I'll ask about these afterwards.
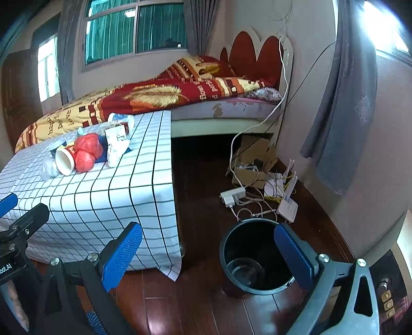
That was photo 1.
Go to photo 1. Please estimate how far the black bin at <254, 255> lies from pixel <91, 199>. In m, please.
0.587
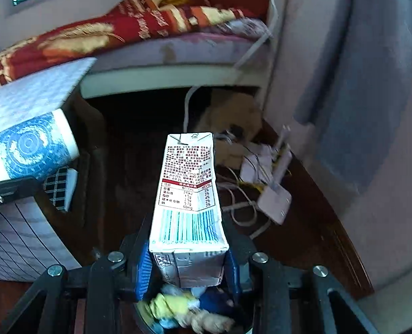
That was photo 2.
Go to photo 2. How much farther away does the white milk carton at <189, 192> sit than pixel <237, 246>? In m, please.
0.027
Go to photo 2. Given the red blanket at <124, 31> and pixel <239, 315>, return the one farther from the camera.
red blanket at <124, 31>
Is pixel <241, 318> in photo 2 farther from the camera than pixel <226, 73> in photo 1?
no
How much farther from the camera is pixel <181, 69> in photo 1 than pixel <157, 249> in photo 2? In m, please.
1.274
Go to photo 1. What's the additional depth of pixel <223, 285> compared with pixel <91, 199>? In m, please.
0.233
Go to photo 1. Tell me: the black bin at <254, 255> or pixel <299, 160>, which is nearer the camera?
black bin at <254, 255>
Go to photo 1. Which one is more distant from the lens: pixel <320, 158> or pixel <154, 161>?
pixel <320, 158>
